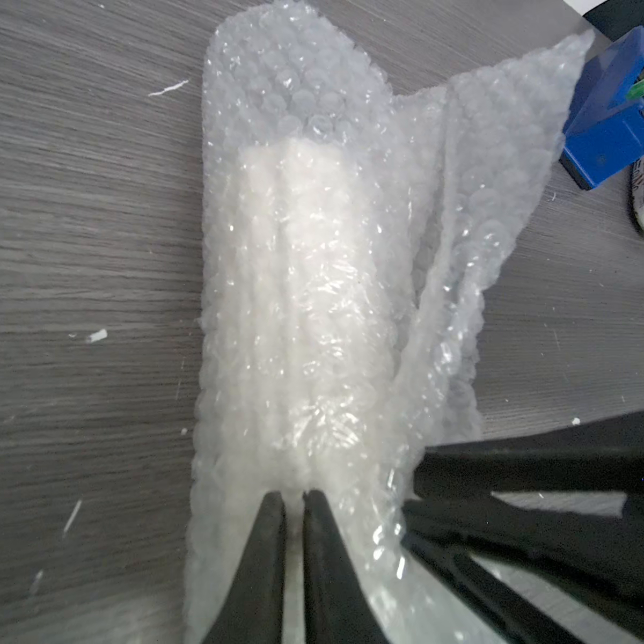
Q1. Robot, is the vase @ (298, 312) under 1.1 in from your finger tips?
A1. No

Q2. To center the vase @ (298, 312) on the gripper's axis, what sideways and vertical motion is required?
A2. 0.2 in to the right / 1.5 in up

